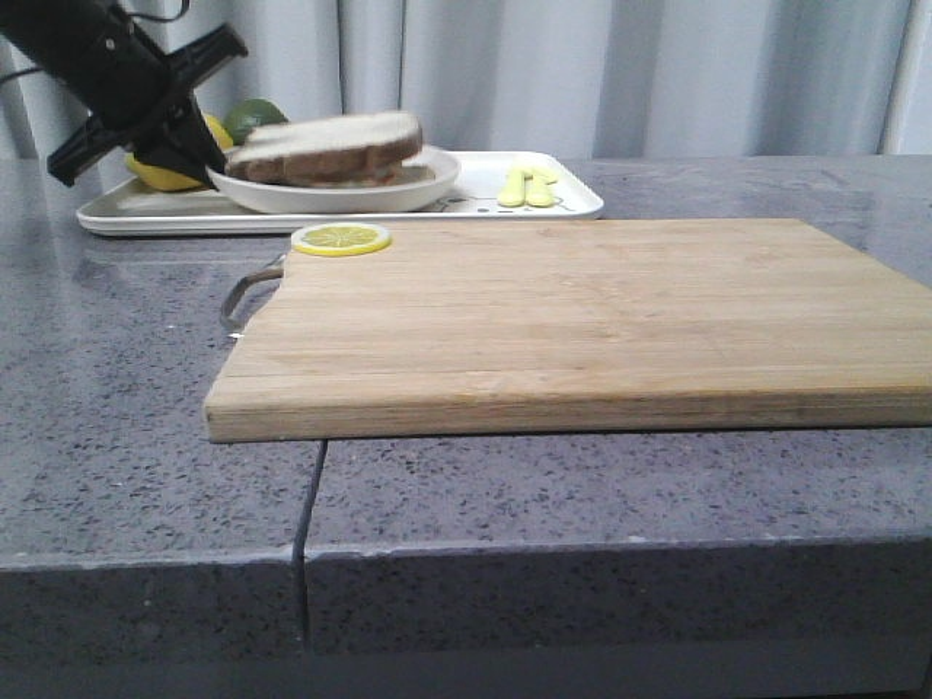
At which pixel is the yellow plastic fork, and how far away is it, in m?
(510, 195), 0.563 m
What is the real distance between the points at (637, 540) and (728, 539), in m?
0.03
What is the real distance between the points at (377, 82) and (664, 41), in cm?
34.2
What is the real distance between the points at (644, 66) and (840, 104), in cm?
22.3
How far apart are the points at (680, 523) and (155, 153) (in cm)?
45.0
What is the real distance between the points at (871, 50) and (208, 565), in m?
0.85
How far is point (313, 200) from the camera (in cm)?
48.3
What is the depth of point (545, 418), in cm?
25.6
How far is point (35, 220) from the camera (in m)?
0.87
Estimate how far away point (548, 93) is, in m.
0.80
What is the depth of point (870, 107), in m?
0.80
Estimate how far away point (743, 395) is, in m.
0.26
